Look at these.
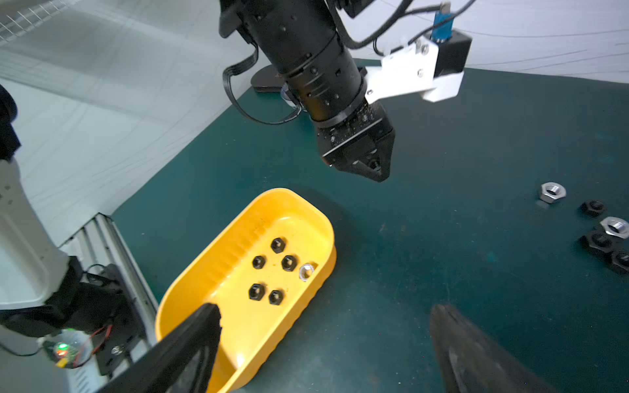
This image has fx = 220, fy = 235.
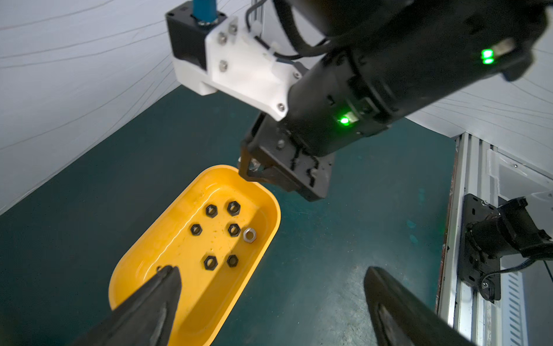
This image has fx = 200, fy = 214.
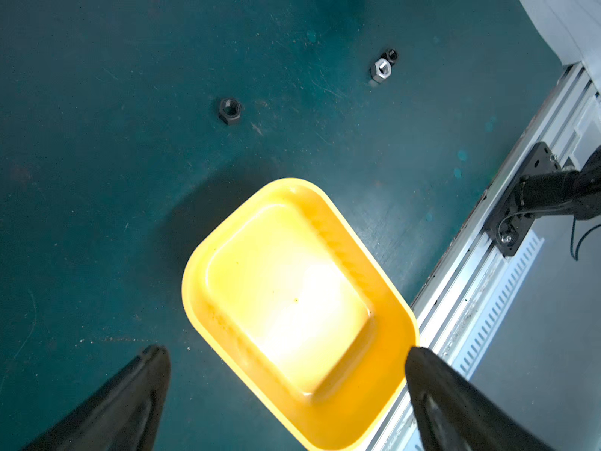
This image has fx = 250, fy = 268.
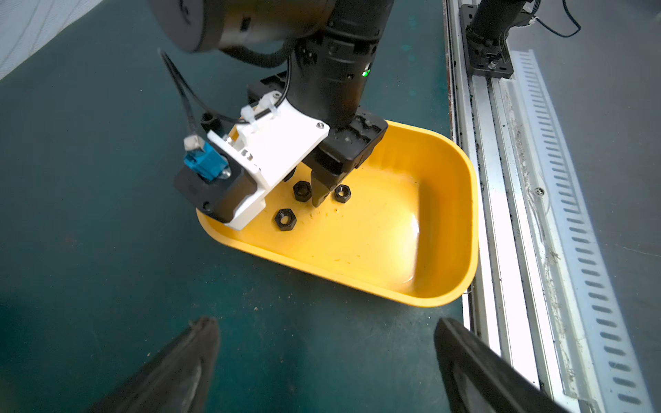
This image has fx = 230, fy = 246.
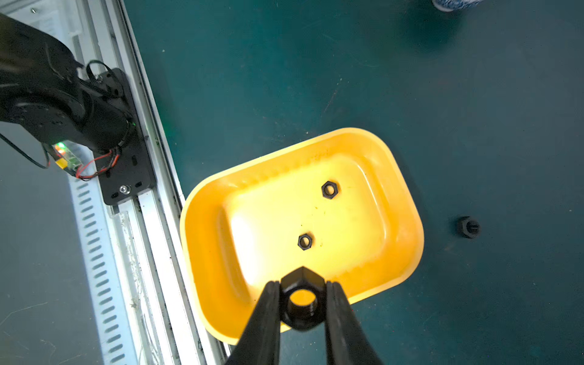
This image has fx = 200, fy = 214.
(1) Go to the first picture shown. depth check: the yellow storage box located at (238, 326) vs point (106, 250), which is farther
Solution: Point (106, 250)
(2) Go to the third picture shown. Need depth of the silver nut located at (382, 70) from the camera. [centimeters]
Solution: 34.2cm
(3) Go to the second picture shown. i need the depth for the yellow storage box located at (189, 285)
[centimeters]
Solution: 32.2cm
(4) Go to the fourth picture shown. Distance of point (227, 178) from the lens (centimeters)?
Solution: 12.9cm
